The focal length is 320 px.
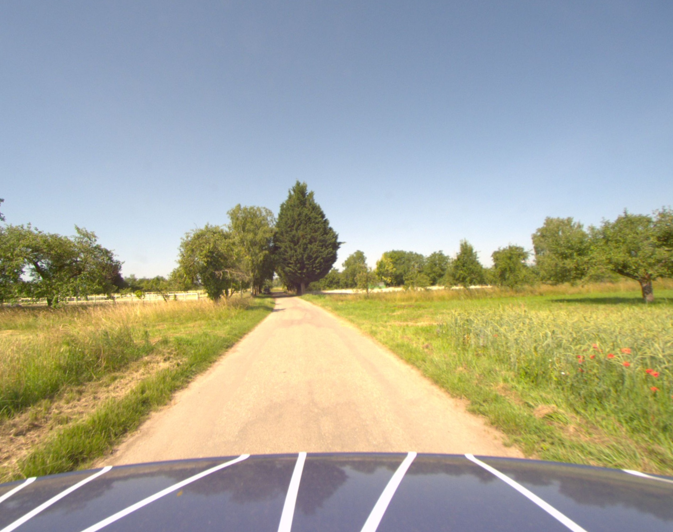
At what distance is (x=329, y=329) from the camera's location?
39.3 feet

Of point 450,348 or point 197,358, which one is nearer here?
point 197,358

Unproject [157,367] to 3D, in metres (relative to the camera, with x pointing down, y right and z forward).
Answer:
(1.94, -3.44, 5.74)

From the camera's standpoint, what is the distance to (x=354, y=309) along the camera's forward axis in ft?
69.4

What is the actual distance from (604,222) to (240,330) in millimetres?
20985

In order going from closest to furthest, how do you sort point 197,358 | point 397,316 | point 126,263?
point 197,358, point 397,316, point 126,263

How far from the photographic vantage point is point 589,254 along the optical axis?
2067 cm

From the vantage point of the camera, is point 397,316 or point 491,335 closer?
point 491,335

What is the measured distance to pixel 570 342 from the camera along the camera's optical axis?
4983 mm

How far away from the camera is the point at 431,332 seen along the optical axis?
964cm

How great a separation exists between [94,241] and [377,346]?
19.4 metres

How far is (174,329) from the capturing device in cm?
1397

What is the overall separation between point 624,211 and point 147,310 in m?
27.0

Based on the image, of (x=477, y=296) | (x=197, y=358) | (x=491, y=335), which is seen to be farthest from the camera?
(x=477, y=296)

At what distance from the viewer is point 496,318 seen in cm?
767

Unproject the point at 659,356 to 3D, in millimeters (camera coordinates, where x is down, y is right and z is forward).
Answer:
(983, 3395, 3785)

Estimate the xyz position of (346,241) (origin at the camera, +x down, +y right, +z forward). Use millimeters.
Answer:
(-4017, 1158, 54488)

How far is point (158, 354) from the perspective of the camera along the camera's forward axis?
689cm

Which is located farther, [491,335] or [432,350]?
[432,350]

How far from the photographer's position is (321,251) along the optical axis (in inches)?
1954

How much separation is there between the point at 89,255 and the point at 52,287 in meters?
3.22

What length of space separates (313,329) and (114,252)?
16.5m

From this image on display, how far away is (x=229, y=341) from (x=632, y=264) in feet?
64.3
